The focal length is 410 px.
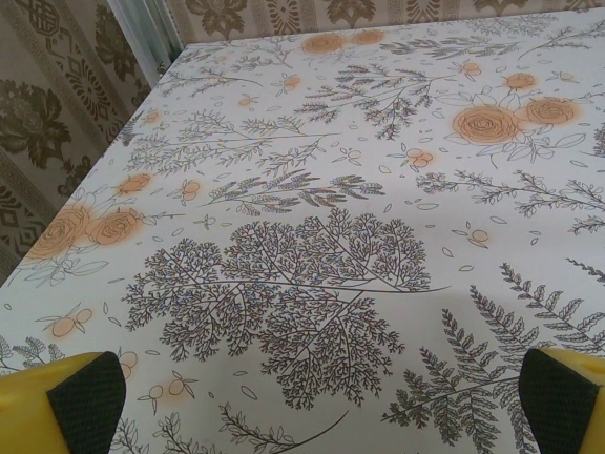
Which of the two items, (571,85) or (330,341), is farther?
(571,85)

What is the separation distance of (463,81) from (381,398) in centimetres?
23.3

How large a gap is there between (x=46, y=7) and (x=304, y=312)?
0.34 m

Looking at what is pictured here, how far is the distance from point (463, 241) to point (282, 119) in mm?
163

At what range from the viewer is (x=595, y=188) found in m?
0.21

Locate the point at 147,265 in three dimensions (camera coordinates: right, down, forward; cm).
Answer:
(-8.6, 2.1, 23.0)

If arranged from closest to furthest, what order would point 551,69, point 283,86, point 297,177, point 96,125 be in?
point 297,177, point 551,69, point 283,86, point 96,125

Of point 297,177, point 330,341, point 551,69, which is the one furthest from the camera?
point 551,69

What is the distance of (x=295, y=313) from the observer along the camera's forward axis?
0.631 ft

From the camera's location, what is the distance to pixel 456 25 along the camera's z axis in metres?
0.35

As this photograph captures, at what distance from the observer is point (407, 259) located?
201 millimetres

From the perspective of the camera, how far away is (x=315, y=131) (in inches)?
11.18

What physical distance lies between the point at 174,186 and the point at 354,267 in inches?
5.44

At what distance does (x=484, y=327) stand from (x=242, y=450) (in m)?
0.11

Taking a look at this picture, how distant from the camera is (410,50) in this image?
33.4 cm

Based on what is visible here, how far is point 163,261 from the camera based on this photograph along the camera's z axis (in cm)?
23.0

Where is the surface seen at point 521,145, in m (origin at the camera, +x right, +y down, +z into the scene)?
(0.130, -0.048, 0.238)

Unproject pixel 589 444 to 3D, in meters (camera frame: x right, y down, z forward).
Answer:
(0.051, 0.038, 0.071)

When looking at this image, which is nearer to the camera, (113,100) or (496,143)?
(496,143)

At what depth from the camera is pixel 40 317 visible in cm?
21.9

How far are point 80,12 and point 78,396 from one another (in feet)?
1.32

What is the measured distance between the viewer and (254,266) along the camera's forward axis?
8.49 inches
